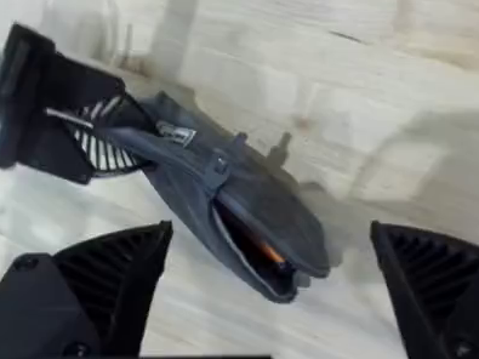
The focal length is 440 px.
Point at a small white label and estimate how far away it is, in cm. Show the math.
Location: (176, 134)
Opposite edges: (156, 129), (191, 139)
Apparent span = √((191 − 156)² + (139 − 129)²) = 36 px
Real span ≈ 3.0 cm
Depth = focal length × real span / apparent span = 440 × 3.0 / 36 = 36.7 cm
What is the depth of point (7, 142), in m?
0.305
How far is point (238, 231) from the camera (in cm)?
35.1
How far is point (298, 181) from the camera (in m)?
0.417
